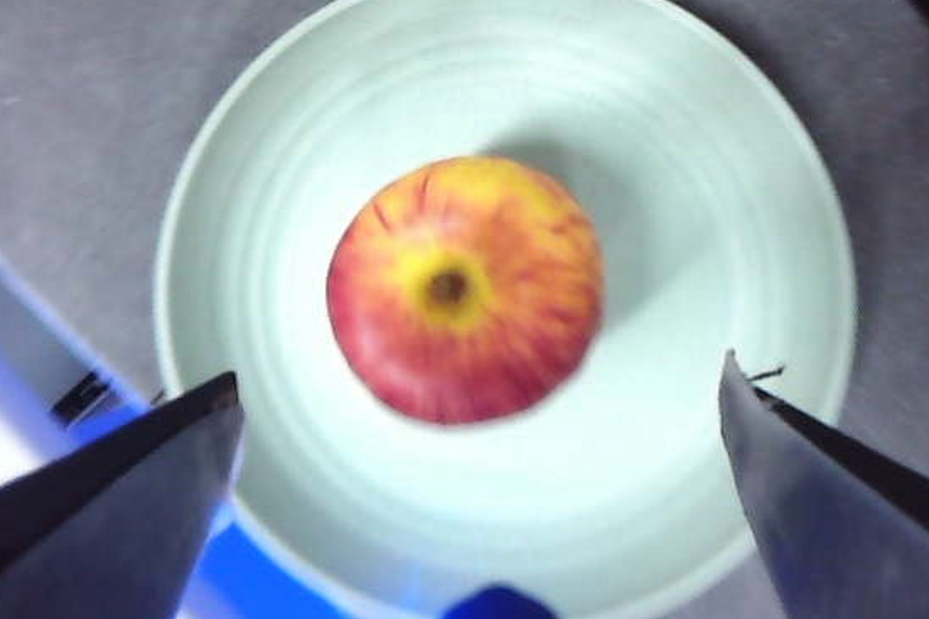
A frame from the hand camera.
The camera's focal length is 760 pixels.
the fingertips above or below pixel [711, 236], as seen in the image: below
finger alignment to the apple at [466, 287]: 5 mm to the left; 0 mm up
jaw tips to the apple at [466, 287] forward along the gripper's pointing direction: 45 mm
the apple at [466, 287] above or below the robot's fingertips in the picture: above
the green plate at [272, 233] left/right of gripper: left
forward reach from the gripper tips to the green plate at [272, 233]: 109 mm
